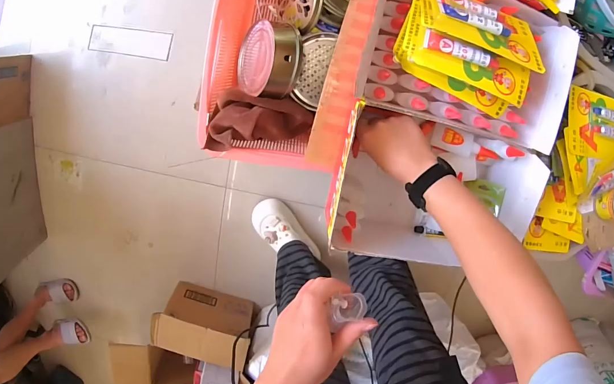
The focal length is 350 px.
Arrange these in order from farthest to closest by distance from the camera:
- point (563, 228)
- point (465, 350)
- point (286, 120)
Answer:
1. point (465, 350)
2. point (286, 120)
3. point (563, 228)

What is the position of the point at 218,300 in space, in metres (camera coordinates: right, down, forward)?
(-0.294, 0.347, 1.081)

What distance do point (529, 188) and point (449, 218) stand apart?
170mm

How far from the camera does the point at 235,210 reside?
1.026m

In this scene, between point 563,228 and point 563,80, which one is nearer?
point 563,80

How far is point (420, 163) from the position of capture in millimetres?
390

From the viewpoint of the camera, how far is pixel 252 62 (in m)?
0.644

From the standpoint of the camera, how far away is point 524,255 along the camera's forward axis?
276 mm

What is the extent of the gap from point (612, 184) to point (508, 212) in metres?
0.190

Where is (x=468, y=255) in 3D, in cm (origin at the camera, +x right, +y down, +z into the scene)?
(15.7, 6.2, 31.5)

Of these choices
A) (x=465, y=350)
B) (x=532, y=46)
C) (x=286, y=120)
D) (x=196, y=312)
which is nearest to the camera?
(x=532, y=46)

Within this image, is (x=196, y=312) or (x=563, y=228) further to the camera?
(x=196, y=312)

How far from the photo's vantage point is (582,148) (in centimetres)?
38.5

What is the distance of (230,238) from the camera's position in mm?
1058

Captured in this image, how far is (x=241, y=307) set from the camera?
1051mm

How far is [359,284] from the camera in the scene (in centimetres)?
78.7

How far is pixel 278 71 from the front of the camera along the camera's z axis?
538mm

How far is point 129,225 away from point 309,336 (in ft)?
3.225

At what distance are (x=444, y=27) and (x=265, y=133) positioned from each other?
0.370 meters

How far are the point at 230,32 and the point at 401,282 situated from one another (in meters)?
0.607

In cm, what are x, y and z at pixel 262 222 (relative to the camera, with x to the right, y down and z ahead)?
(-12.4, 8.5, 97.8)

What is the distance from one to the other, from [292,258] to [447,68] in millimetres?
712

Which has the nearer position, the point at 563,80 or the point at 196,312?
the point at 563,80
